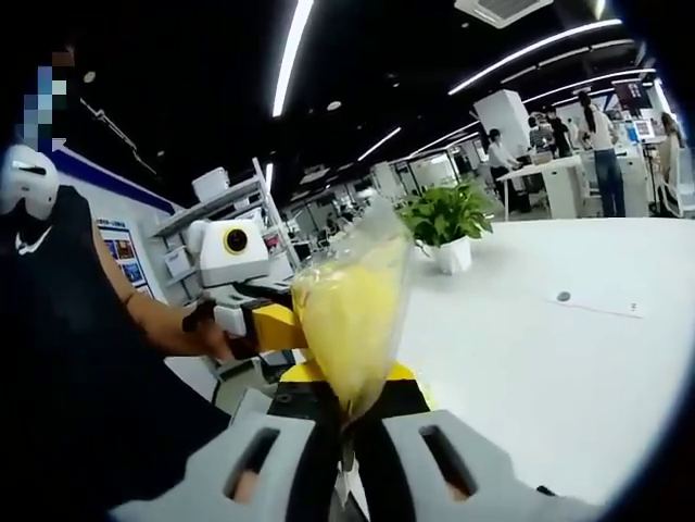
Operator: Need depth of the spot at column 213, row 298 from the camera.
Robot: Approximately 17.0 centimeters.
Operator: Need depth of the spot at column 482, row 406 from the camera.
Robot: Approximately 27.3 centimeters.
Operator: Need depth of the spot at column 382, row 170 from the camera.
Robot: Approximately 558.3 centimeters.
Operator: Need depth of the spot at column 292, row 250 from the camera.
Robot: Approximately 219.7 centimeters.
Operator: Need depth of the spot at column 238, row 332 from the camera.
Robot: Approximately 14.8 centimeters.
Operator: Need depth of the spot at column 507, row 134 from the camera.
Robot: Approximately 356.3 centimeters.
